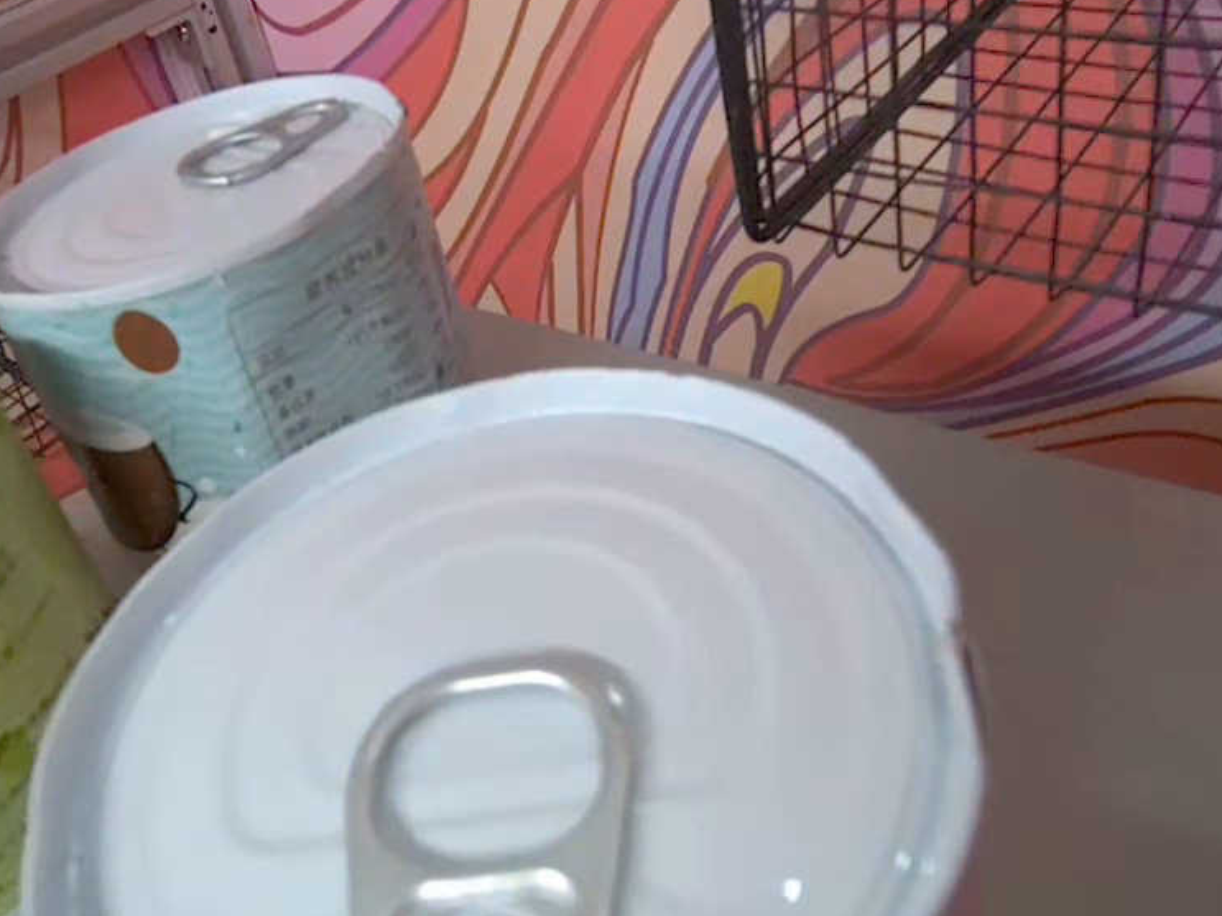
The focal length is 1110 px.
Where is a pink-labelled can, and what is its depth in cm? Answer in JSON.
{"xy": [505, 795], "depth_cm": 7.7}
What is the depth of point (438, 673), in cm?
8.7
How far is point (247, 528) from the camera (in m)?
0.106
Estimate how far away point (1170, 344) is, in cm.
37.5
